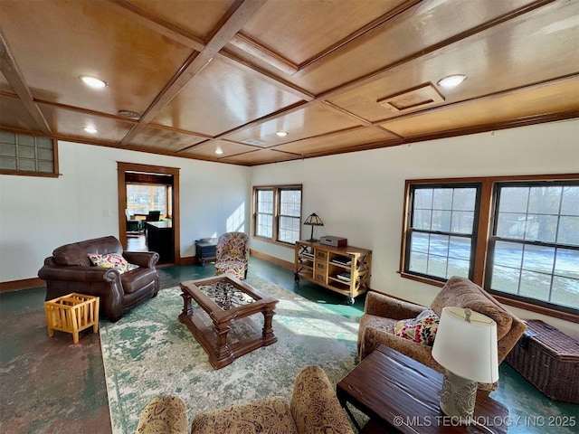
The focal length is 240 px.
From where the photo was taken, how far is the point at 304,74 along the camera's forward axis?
1732 millimetres

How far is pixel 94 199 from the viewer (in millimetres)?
4395

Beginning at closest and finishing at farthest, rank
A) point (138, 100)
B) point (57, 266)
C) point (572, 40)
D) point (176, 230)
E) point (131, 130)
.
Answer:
point (572, 40) → point (138, 100) → point (57, 266) → point (131, 130) → point (176, 230)

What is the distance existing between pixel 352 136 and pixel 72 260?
4.01 m

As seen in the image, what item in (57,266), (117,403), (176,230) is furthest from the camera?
(176,230)

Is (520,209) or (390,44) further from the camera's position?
(520,209)

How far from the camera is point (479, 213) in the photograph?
290 centimetres

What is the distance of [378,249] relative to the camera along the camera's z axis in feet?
12.7

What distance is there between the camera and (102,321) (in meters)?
2.93

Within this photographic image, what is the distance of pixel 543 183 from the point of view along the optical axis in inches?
98.3

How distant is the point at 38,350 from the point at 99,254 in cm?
133

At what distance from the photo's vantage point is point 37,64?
67.5 inches

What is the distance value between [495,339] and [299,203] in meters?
4.45

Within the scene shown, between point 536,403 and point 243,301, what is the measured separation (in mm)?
2821

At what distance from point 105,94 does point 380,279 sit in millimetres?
4168

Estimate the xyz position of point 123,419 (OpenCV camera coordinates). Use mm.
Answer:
(-1165, 1419, 1679)

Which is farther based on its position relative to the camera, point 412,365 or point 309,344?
point 309,344

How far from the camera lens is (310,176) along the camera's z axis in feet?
16.4

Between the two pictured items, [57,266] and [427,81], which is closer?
[427,81]

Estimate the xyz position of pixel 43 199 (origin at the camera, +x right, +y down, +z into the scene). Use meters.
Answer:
(-4.05, -0.29, 3.94)

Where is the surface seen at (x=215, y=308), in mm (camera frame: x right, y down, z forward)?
(-746, 929, 2420)

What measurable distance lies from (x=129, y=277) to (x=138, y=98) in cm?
227

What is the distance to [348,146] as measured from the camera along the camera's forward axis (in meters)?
4.16
